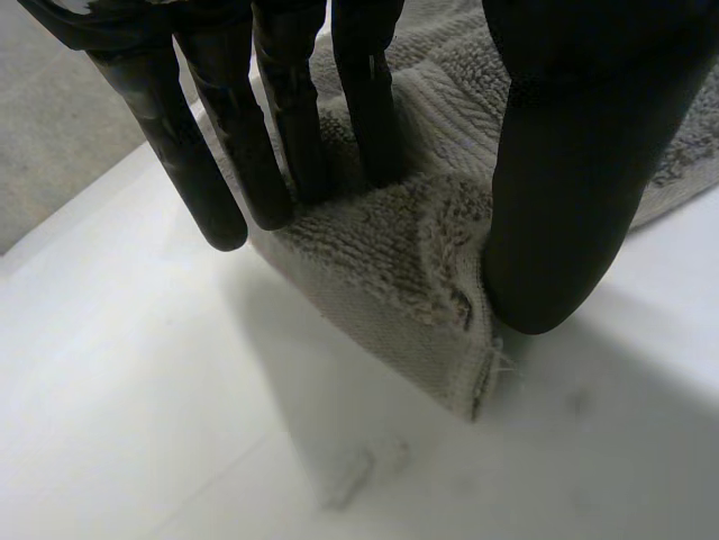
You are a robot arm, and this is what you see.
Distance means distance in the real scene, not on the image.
the point at column 69, row 172 ↔ the point at column 90, row 124 distance ... 6.7 centimetres.
the point at column 100, row 134 camera distance ... 54.1 centimetres.
the point at column 69, row 172 depth from viewpoint ... 54.4 centimetres.
